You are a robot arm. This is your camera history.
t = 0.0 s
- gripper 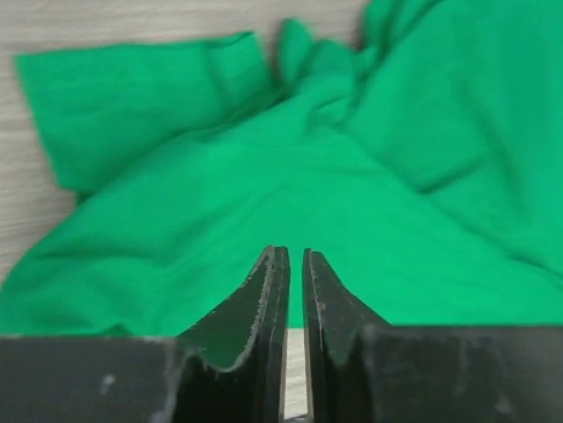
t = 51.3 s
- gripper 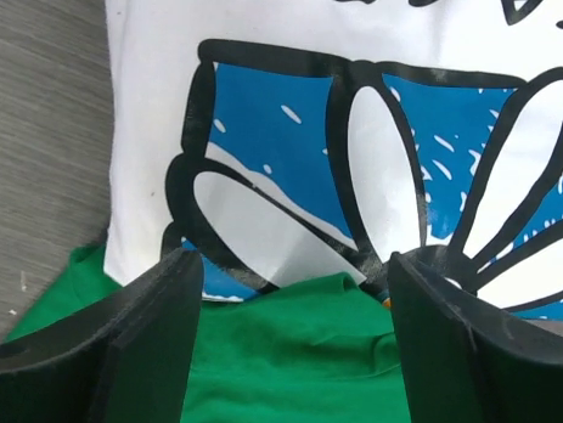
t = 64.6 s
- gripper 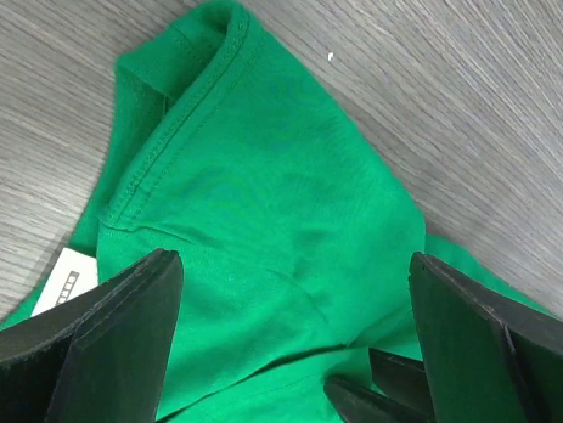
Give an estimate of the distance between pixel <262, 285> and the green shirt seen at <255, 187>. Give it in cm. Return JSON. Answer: {"estimate_cm": 4.9}
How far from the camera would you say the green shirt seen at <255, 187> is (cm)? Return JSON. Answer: {"estimate_cm": 18.9}
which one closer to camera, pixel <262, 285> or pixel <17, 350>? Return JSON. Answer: {"estimate": "pixel <17, 350>"}
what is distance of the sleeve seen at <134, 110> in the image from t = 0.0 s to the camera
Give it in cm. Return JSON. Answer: {"estimate_cm": 30.8}
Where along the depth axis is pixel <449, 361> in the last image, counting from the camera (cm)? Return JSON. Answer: {"estimate_cm": 10.8}
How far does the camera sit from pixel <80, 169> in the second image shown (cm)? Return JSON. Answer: {"estimate_cm": 22.9}
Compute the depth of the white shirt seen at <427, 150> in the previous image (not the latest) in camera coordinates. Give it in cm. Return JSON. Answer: {"estimate_cm": 16.9}
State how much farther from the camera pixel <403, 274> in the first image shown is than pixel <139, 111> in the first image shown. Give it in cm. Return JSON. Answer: {"estimate_cm": 6.4}
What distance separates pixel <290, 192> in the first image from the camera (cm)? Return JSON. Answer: {"estimate_cm": 31.9}
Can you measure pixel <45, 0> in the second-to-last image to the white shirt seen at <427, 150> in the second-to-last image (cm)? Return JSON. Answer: {"estimate_cm": 17.2}
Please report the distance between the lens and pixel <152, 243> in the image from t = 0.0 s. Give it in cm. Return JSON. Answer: {"estimate_cm": 28.7}
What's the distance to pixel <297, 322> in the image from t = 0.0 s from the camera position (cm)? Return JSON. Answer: {"estimate_cm": 34.1}
